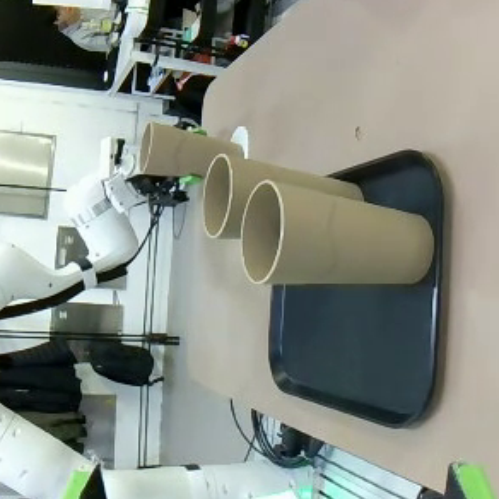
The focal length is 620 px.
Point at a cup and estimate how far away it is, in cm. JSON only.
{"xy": [305, 238], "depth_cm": 47.9}
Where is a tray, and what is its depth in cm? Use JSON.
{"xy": [354, 349], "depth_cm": 65.8}
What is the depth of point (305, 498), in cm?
101.4
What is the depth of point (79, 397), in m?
4.058
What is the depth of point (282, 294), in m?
0.822
